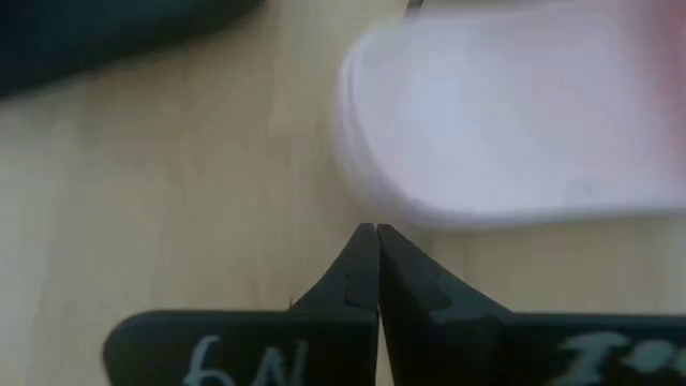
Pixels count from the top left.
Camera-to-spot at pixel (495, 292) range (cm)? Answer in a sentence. From the viewpoint of this photo, the spot at pixel (495, 292) is 16.5cm away.
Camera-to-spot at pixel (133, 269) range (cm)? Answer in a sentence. From the viewpoint of this photo, the spot at pixel (133, 269) is 16.5cm away.
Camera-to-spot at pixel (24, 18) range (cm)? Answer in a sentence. From the viewpoint of this photo, the spot at pixel (24, 18) is 14.8cm away.
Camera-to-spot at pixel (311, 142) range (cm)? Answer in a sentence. From the viewpoint of this photo, the spot at pixel (311, 142) is 18.4cm away.
